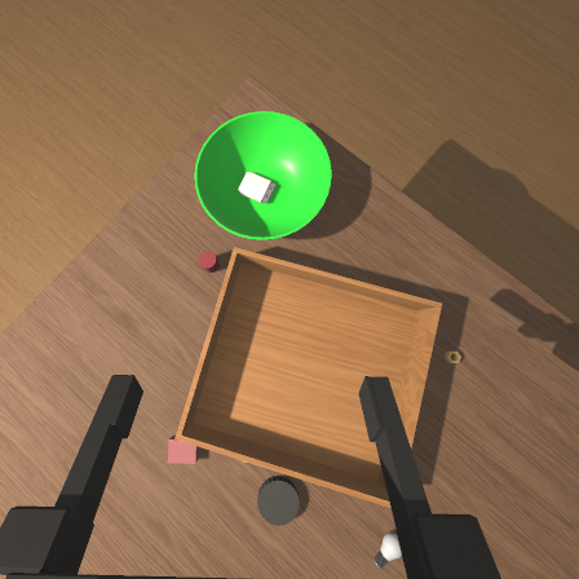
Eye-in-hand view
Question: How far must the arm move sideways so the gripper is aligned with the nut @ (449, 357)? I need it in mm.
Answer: right by 256 mm

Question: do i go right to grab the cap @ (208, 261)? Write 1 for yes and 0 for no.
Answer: 0

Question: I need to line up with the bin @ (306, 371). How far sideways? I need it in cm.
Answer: right by 6.4 cm

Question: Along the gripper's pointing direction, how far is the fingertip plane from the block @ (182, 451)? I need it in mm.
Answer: about 77 mm

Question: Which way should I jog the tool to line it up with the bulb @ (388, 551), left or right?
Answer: right

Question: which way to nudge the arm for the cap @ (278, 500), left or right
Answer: right

